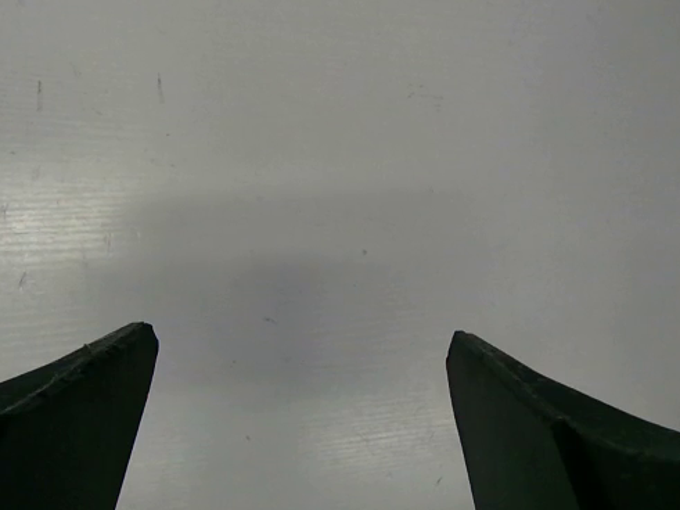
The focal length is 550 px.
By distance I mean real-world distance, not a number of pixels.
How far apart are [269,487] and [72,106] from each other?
26.0cm

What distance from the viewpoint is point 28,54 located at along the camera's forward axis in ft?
0.951

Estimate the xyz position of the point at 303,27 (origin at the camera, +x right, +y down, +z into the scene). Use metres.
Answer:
(-0.023, -0.142, 0.343)

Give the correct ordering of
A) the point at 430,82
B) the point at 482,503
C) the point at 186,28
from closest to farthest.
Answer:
1. the point at 482,503
2. the point at 186,28
3. the point at 430,82

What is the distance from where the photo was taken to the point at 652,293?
45.6cm

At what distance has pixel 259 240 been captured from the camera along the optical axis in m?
0.338

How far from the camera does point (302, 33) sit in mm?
343

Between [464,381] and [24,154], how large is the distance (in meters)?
0.271

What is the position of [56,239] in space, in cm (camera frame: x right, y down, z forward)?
(-15.9, -0.9, 29.8)

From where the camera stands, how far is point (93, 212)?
0.304 metres

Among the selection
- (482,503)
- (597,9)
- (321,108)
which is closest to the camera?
(482,503)

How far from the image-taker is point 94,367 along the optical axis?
0.110 m

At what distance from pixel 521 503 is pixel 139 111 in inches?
11.43

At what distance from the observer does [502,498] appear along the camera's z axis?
104mm

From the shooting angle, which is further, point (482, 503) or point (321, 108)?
point (321, 108)

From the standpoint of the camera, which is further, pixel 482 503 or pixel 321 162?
pixel 321 162

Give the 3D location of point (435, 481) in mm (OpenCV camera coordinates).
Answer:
(70, 165, 391)

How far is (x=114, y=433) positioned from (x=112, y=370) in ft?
0.047

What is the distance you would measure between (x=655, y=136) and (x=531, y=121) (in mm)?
123

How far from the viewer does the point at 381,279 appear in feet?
1.209

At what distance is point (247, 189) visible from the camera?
33.4cm

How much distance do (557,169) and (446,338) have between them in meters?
0.153

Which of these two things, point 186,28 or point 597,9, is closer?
point 186,28
